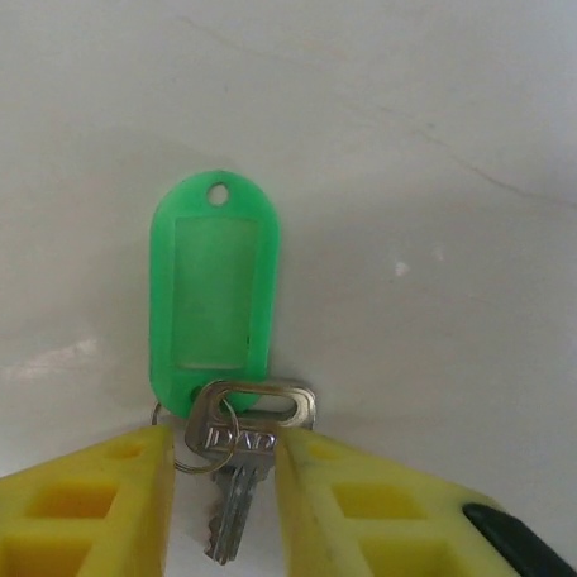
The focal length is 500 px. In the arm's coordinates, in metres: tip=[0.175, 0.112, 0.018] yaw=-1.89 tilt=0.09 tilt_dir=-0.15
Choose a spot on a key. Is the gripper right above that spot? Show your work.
Key: pixel (210, 430)
Where the gripper would land: (227, 437)
Error right in the image: about -0.003 m
Error up in the image: about 0.001 m
Image right, in the arm's axes = (cos(yaw), sin(yaw)) = (cos(-1.89), sin(-1.89)) = (-0.314, -0.949)
Image up, in the arm's axes = (-sin(yaw), cos(yaw)) = (0.949, -0.314)
Move = error right * image right + error up * image up = -0.003 * (-0.314, -0.949) + 0.001 * (0.949, -0.314) = (0.002, 0.003) m
Target = tip + move = (0.175, 0.112) + (0.002, 0.003) = (0.177, 0.115) m
Length of the move = sqrt(0.002^2 + 0.003^2) = 0.004 m
Lined up (within 0.02 m)? 0.004 < 0.02, so yes
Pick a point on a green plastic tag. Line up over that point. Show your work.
Green plastic tag: pixel (215, 225)
Where the gripper would land: (227, 437)
Error right in the image: about -0.002 m
Error up in the image: about 0.042 m
Image right, in the arm's axes = (cos(yaw), sin(yaw)) = (cos(-1.89), sin(-1.89)) = (-0.314, -0.949)
Image up, in the arm's axes = (-sin(yaw), cos(yaw)) = (0.949, -0.314)
Move = error right * image right + error up * image up = -0.002 * (-0.314, -0.949) + 0.042 * (0.949, -0.314) = (0.040, -0.011) m
Target = tip + move = (0.175, 0.112) + (0.040, -0.011) = (0.215, 0.101) m
Length of the move = sqrt(0.040^2 + (-0.011)^2) = 0.041 m
Lined up to begin with (within 0.02 m)? 0.041 >= 0.02, so no
